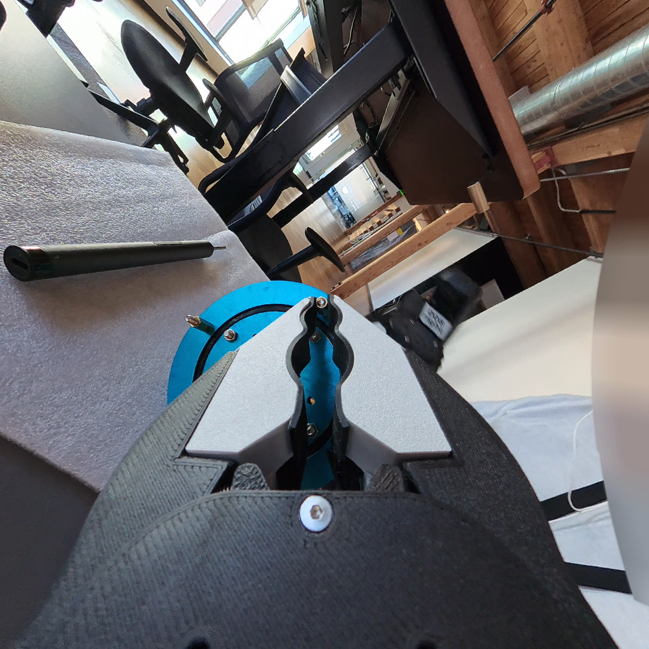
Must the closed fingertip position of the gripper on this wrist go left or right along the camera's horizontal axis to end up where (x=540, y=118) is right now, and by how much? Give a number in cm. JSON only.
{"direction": "right", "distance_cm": 214.0}

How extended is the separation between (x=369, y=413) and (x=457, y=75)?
686mm

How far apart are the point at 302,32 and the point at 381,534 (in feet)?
23.999

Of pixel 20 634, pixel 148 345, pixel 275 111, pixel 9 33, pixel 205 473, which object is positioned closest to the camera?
pixel 205 473

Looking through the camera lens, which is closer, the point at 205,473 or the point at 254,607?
the point at 254,607

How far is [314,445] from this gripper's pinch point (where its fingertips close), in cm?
7.7

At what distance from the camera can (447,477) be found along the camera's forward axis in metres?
0.059

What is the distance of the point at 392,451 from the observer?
64 millimetres

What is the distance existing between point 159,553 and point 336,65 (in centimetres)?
122.9

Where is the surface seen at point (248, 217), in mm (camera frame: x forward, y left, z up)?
(890, 249, 350)

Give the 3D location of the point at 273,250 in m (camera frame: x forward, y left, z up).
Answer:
(1.238, 0.230, 0.334)

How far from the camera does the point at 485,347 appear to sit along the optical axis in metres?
3.477

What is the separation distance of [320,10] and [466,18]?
0.440 meters

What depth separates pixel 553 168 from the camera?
3.308 m

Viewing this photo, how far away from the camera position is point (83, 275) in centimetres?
15.9

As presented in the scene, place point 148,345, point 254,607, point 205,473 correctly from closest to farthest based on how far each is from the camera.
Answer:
point 254,607 → point 205,473 → point 148,345

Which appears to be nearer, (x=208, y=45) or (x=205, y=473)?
(x=205, y=473)

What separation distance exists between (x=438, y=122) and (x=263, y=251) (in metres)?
0.724

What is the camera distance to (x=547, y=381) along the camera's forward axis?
8.567ft

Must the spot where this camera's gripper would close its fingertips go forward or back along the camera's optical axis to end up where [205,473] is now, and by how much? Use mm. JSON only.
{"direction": "back", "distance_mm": 92}

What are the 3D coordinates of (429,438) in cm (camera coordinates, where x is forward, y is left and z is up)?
(6.7, -2.6, -2.8)

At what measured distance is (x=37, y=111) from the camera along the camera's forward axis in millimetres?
198

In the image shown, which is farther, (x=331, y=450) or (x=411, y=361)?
(x=331, y=450)

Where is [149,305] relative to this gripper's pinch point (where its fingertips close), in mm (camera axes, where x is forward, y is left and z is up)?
(35, 120, -1)

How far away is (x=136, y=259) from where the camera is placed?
0.602ft

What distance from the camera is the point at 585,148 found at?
257.8 cm

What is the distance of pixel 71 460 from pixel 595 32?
4.548 metres
